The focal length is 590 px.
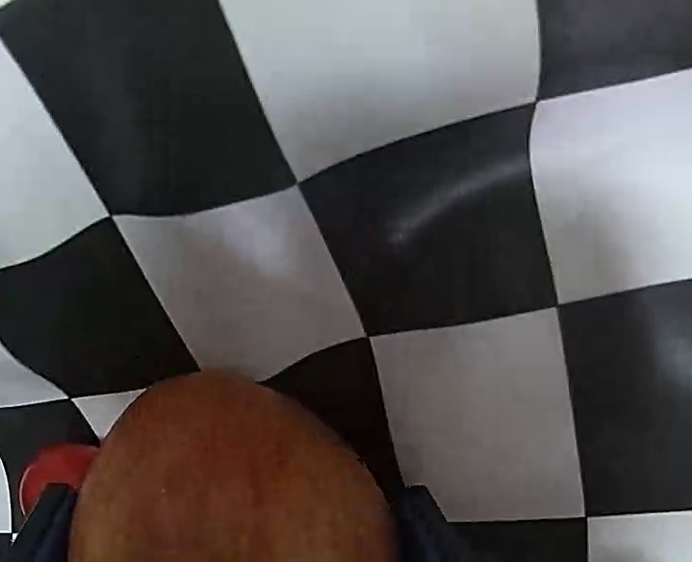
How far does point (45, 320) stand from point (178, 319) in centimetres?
2.8

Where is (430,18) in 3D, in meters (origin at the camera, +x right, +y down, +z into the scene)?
(0.012, -0.033, 0.068)

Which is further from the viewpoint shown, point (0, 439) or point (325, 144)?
point (0, 439)

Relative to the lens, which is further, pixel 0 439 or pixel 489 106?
pixel 0 439

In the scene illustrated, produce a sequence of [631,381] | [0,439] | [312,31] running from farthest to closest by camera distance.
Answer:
1. [0,439]
2. [631,381]
3. [312,31]

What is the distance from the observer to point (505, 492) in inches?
3.89

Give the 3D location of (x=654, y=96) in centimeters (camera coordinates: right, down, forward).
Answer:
(4.6, -2.7, 7.4)

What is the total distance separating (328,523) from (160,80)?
0.226 feet

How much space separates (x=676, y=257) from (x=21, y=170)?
10.5cm

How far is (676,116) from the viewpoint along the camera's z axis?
0.075 m

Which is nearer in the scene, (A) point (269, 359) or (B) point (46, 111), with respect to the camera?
(B) point (46, 111)

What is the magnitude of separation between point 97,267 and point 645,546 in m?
0.111

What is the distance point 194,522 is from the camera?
0.256 feet

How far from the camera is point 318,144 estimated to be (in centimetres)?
8.1

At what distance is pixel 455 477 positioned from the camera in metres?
0.102

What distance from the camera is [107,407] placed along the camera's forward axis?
11.9cm

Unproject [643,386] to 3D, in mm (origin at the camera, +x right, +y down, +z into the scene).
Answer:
(51, 16, 89)

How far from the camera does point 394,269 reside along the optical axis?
0.308ft

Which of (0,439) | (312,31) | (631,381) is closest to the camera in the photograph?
(312,31)

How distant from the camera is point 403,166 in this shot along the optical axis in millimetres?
83

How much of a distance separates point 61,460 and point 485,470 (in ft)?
0.295

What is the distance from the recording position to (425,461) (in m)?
0.103
